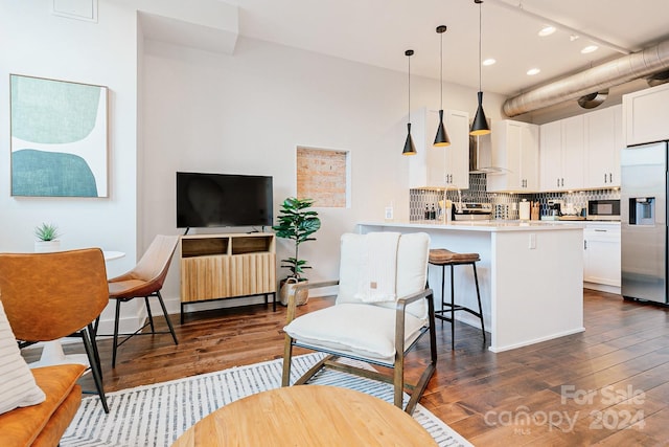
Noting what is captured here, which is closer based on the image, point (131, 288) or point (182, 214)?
point (131, 288)

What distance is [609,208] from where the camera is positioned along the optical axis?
5180 mm

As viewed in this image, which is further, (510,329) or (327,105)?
(327,105)

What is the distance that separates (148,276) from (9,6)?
2.52 m

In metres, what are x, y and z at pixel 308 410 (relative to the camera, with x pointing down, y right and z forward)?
(0.65, -0.09, 1.18)

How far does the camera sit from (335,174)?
16.1 feet

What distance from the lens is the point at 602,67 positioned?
450 centimetres

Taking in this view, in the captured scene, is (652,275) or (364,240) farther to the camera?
(652,275)

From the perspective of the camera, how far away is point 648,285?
4191 millimetres

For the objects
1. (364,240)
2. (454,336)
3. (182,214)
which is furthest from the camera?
(182,214)

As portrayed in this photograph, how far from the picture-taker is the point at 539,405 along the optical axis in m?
1.93

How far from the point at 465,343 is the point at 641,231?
3251 millimetres

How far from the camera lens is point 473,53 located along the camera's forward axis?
4605 millimetres

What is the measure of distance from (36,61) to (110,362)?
259 cm

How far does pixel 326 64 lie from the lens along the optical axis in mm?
4703

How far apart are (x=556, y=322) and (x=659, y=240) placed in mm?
2370

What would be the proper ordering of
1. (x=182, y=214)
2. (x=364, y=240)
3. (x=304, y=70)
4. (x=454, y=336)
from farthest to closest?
(x=304, y=70) > (x=182, y=214) > (x=454, y=336) > (x=364, y=240)

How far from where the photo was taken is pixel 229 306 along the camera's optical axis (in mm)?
4086

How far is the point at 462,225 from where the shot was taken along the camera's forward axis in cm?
304

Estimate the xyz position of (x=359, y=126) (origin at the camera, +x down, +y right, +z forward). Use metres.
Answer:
(-1.42, 0.36, 4.93)

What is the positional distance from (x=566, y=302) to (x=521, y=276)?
0.66 m

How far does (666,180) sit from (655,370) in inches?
113

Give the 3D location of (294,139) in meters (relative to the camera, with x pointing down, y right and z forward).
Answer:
(-1.11, -0.53, 4.48)
